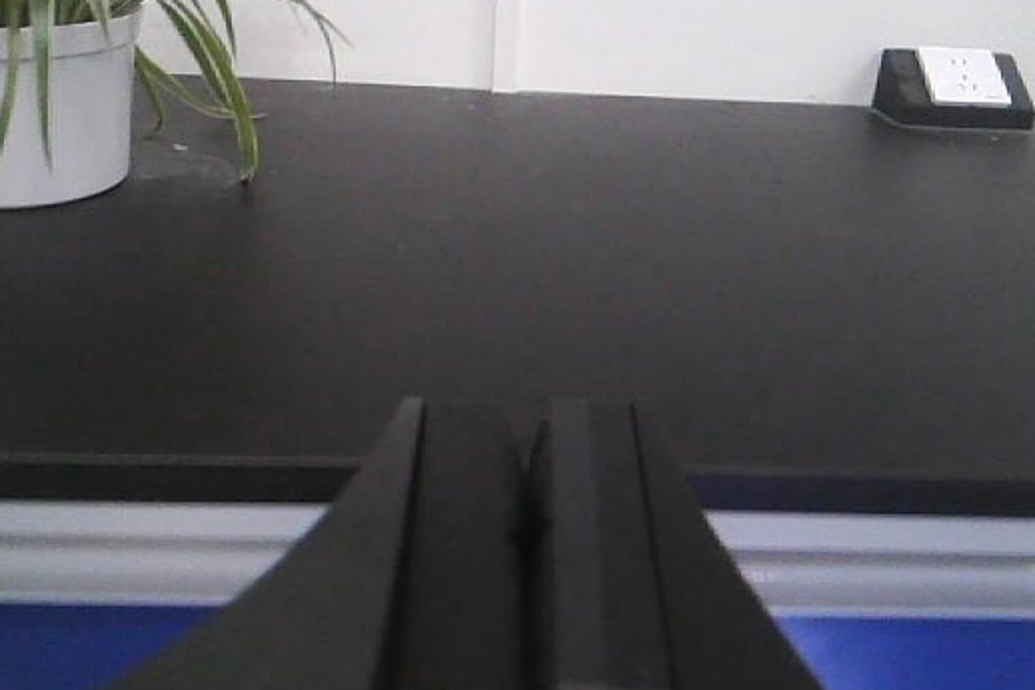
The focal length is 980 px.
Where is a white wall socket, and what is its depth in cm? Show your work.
Location: (964, 77)
Edges: (924, 76), (1000, 76)
Size in the image = 1000 - 924 = 76 px
True size ~ 8.6 cm
Depth = focal length * true size / size in the image = 980 * 8.6 / 76 = 110.9 cm
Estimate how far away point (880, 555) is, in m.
0.496
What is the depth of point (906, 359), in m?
0.551
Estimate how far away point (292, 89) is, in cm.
107.3
